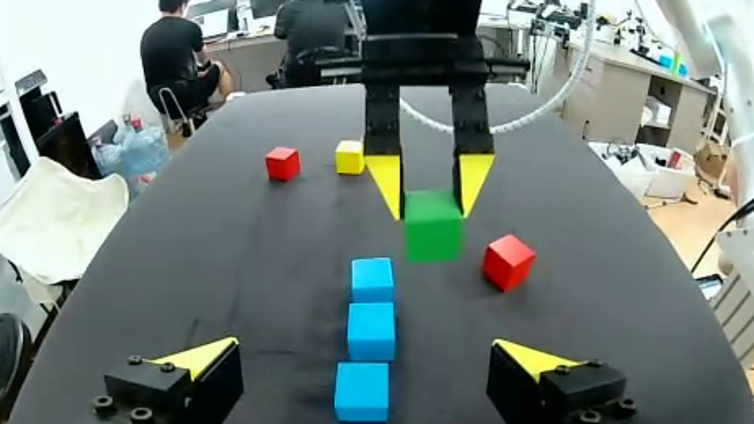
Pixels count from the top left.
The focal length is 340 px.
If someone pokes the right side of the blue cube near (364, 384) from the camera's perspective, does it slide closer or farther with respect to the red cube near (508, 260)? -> Farther.
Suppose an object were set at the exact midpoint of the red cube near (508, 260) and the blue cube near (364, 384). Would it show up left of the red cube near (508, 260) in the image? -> Yes.
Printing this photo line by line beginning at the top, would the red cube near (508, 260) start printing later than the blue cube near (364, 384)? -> No.
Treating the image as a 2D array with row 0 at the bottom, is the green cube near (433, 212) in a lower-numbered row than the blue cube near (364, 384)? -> No.
